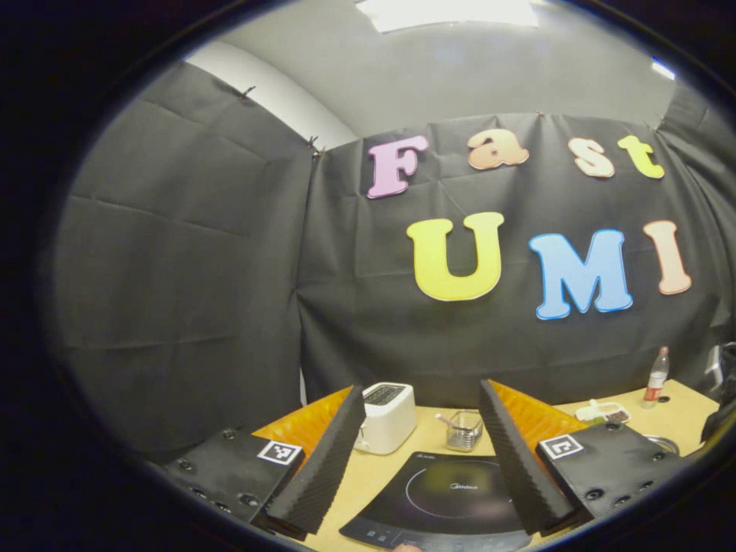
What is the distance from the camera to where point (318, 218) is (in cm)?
112.7

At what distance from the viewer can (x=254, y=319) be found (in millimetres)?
843

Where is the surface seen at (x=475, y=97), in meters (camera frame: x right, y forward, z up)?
(0.981, 1.711, 2.140)

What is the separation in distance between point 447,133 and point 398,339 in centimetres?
110.6

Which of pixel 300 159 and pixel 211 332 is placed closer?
pixel 211 332

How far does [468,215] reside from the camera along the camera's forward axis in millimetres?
835

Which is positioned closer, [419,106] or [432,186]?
[432,186]

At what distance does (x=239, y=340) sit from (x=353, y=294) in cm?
50.2

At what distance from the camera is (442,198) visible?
899mm

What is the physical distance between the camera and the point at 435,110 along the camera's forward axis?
6.779 feet

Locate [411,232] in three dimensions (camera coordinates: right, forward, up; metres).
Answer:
(0.164, 0.923, 0.191)

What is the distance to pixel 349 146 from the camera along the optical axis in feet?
4.154

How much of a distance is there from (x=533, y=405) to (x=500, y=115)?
4.570 feet

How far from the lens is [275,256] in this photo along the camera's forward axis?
3.243 feet

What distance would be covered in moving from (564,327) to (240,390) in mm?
1144

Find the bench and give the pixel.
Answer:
[681, 410]

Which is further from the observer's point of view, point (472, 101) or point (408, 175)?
point (472, 101)

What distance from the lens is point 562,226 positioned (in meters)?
0.652
